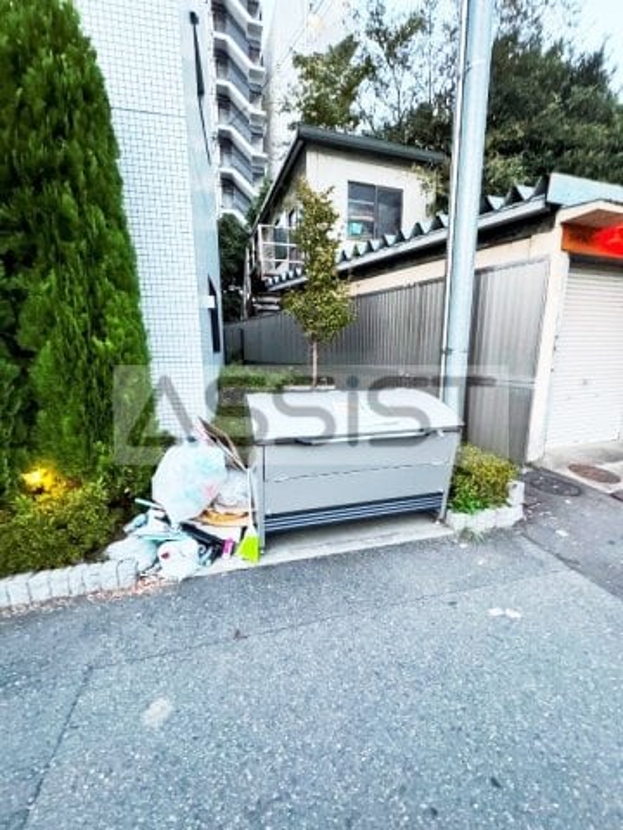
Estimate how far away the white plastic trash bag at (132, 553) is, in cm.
288.3
